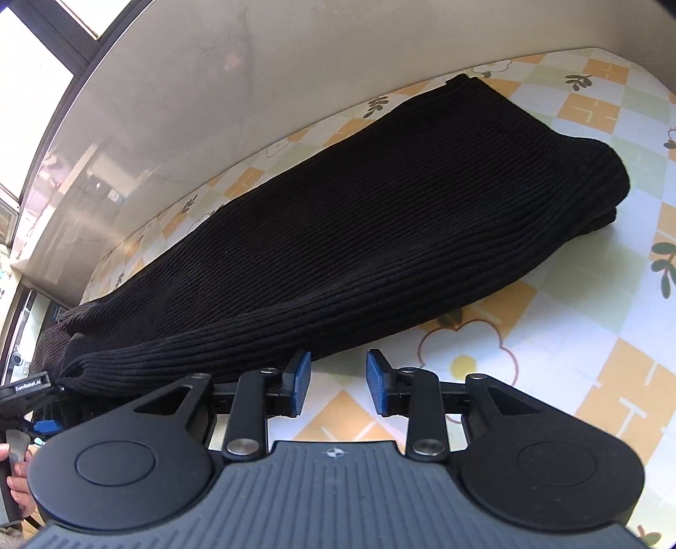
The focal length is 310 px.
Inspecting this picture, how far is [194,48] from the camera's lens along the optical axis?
265 millimetres

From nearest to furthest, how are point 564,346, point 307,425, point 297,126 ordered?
point 564,346, point 307,425, point 297,126

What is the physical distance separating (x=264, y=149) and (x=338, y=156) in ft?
0.590

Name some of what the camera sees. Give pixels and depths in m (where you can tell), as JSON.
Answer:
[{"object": "cloth", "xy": [437, 225]}, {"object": "pants", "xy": [381, 219], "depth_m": 0.209}]

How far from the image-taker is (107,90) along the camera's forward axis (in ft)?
0.951

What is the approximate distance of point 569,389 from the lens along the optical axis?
10.9 centimetres

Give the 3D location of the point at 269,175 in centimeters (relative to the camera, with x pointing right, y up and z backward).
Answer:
(-7.4, 11.7, -34.6)

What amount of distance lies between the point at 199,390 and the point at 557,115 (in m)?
0.301

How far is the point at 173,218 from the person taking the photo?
17.73 inches

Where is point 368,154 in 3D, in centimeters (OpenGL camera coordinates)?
(2.9, 10.4, -25.1)

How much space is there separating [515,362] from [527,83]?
27.1 cm

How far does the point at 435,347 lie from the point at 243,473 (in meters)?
0.129

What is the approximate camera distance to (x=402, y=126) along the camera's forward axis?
242 mm

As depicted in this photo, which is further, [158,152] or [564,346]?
[158,152]

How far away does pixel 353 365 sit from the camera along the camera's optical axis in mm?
174

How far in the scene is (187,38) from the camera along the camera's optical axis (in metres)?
0.253

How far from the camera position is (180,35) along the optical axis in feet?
0.810

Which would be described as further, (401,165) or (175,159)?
(175,159)
